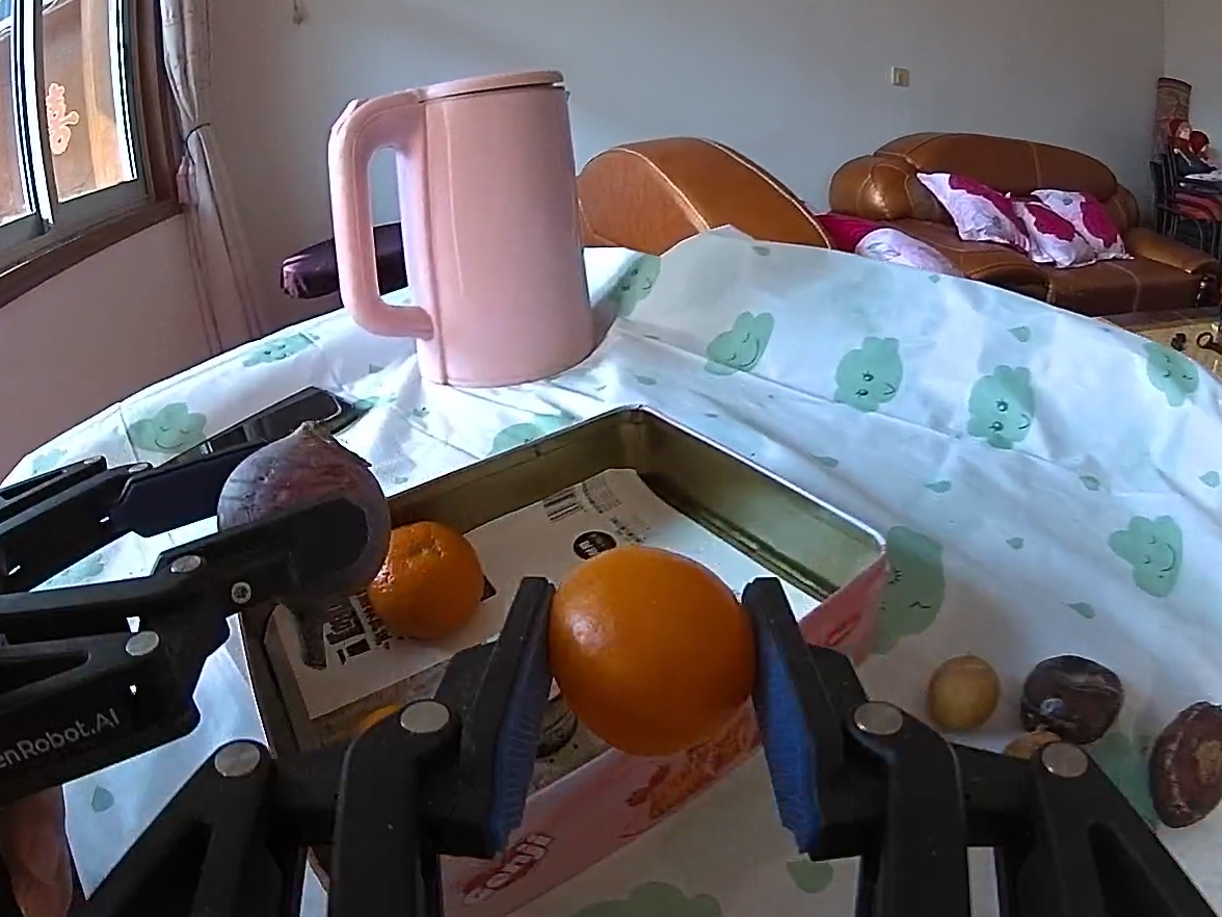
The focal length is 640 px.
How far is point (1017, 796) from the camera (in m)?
0.06
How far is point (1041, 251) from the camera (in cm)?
212.6
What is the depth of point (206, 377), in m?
0.41
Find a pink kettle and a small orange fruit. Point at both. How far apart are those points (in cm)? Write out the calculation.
Pink kettle: pixel (483, 149), depth ≈ 37.3 cm
Small orange fruit: pixel (651, 636), depth ≈ 10.0 cm
Difference across the image ≈ 23.9 cm
Depth difference = 37.3 - 10.0 = 27.3 cm
Straight-line distance = √(difference across the image² + depth difference²) = √(23.9² + 27.3²) = 36.3 cm
